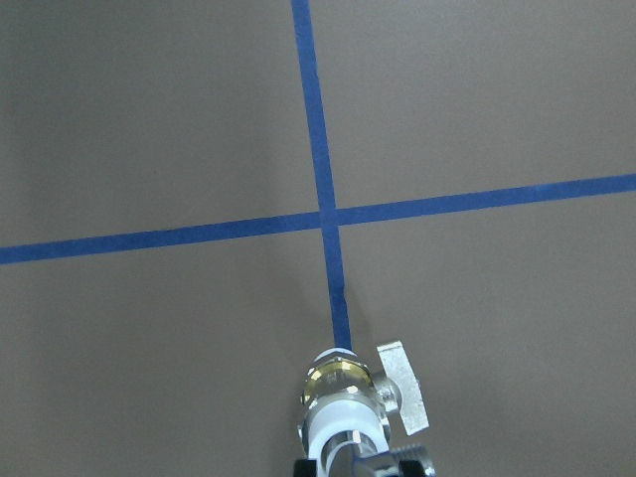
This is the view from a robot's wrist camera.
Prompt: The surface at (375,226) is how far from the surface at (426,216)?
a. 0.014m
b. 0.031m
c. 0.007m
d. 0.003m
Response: b.

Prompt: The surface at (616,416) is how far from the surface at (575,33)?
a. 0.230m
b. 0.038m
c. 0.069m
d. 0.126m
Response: a.

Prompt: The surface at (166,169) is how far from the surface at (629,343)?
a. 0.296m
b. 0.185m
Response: a.

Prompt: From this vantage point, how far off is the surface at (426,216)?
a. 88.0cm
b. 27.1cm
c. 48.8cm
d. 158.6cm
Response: b.

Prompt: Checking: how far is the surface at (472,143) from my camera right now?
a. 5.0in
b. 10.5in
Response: b.

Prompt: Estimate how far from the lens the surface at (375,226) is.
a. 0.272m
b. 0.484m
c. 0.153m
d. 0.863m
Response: a.

